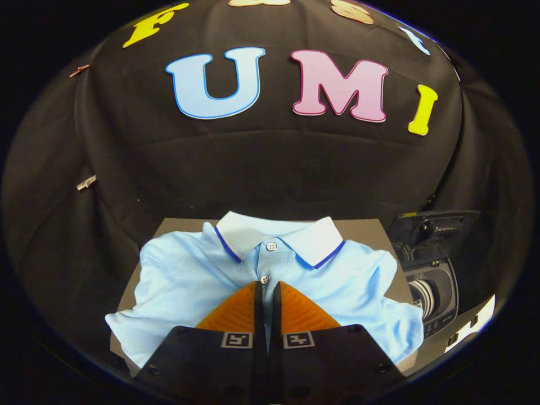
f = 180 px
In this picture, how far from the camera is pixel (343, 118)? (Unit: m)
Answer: It's about 0.561 meters away.
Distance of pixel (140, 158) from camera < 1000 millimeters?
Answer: yes
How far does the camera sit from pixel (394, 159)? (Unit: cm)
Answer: 67.4 centimeters, roughly.
